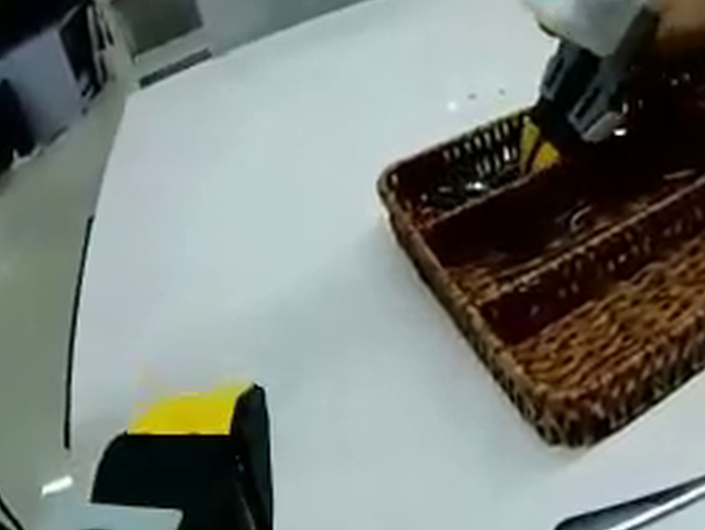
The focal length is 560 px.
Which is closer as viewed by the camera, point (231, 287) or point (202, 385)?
point (202, 385)

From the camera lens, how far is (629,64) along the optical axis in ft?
1.049

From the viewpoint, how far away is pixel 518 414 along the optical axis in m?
0.295

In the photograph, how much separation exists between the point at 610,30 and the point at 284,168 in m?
0.379

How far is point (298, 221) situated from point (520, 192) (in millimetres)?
214

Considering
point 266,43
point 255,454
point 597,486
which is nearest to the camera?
point 255,454

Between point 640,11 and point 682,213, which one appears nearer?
point 640,11

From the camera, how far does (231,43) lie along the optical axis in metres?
1.068

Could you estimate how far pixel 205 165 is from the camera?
0.666m

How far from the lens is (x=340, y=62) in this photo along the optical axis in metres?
0.802

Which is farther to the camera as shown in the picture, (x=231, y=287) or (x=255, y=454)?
(x=231, y=287)

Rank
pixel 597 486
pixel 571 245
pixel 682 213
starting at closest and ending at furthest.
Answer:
pixel 597 486
pixel 682 213
pixel 571 245

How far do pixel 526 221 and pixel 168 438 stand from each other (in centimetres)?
33.7

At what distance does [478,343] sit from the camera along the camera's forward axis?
1.012 feet

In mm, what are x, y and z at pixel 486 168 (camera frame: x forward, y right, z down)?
(453, 112, -81)

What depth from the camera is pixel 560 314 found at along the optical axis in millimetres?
327

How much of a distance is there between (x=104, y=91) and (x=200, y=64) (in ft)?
12.884

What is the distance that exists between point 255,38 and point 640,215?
95.2 cm

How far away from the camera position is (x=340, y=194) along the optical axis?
0.522 metres

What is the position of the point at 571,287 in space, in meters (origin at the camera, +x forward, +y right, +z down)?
(0.322, 0.131, 0.016)

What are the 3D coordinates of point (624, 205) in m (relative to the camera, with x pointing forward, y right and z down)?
(0.374, 0.198, -0.041)

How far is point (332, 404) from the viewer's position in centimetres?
34.8

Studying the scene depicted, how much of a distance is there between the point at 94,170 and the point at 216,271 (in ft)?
9.872
